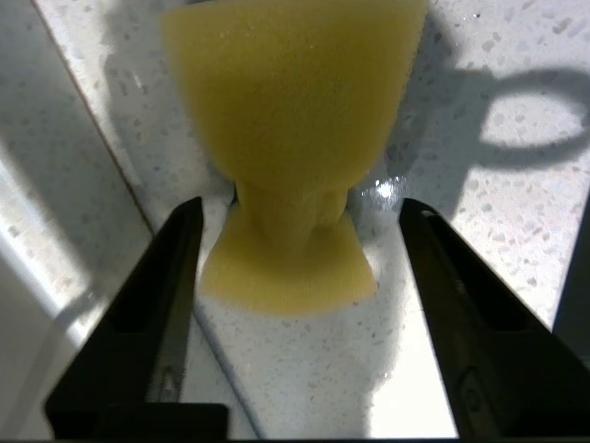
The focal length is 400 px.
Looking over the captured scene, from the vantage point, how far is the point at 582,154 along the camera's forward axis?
0.126 meters

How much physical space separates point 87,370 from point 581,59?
0.458 feet

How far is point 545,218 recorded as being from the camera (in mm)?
140

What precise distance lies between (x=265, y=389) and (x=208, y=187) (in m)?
0.121

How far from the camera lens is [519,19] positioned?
0.106m

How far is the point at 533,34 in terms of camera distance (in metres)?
0.108

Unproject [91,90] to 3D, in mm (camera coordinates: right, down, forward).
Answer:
(-62, -40, 118)

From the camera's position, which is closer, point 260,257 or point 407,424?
point 260,257

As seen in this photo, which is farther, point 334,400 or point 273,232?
point 334,400

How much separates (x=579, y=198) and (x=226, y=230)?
4.56 inches

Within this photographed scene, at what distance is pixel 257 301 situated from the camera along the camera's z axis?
0.122 metres

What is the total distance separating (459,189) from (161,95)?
0.326 ft

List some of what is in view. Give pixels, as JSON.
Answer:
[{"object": "yellow sponge", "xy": [290, 123]}]

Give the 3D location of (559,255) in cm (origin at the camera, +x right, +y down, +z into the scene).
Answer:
(9.6, 1.2, 14.9)

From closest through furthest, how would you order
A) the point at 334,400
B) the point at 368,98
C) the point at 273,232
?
the point at 368,98 < the point at 273,232 < the point at 334,400

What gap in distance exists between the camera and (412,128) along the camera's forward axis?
124 millimetres

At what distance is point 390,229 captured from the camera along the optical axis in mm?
146

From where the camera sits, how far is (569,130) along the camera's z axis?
12.1 cm
